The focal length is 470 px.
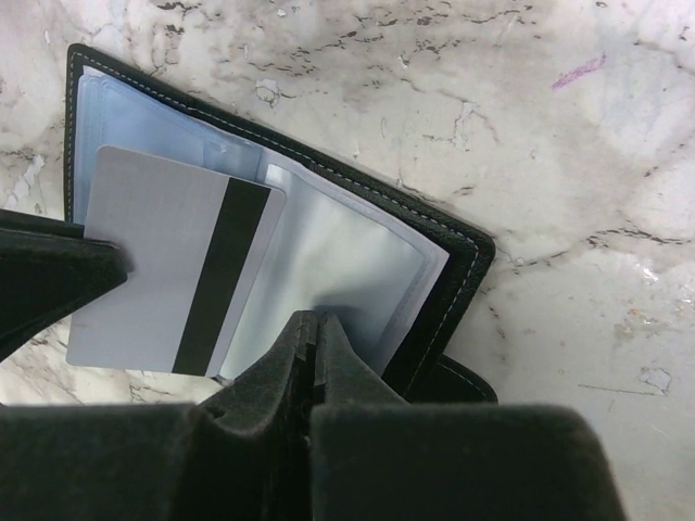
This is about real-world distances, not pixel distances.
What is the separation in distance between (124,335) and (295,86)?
10.1 cm

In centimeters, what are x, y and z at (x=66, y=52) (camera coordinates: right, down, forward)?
(-10.3, -7.6, 16.9)

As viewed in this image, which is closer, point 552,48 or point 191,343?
point 552,48

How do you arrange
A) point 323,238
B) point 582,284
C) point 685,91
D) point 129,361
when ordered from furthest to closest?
point 129,361 > point 323,238 > point 582,284 > point 685,91

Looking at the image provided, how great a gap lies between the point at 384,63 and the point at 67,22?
0.123 metres

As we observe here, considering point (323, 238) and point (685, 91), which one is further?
point (323, 238)

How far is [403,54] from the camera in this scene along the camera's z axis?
0.392 ft

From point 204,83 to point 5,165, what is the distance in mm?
125

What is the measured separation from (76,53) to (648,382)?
204mm

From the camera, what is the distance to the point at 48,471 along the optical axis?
0.099ft

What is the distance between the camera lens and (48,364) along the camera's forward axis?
0.246 m

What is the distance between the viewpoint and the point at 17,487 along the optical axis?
29 mm

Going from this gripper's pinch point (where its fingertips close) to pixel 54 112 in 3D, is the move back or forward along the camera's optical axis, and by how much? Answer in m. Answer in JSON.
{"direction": "forward", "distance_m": 0.033}

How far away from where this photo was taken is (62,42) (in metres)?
0.169

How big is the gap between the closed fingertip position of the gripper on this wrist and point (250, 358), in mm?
40

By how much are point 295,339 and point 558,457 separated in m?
0.089

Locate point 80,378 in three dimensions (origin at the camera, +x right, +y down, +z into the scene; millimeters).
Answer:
(-137, 60, 236)

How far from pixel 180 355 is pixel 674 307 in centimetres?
15.2

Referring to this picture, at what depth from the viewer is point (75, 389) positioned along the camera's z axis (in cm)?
24.1

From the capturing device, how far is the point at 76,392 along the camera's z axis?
0.796ft

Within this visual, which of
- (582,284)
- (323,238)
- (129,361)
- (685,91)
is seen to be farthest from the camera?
(129,361)

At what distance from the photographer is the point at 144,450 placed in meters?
0.031

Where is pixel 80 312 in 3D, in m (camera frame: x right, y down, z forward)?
(-0.086, 0.017, 0.149)

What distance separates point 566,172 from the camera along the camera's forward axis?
0.367ft

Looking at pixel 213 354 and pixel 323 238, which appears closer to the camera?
pixel 323 238

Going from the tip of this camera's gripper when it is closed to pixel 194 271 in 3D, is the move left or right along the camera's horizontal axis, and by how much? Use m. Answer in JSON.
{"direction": "left", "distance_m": 0.041}

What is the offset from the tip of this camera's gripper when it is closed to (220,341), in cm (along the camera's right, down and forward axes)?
(-3.8, 1.0, 2.3)
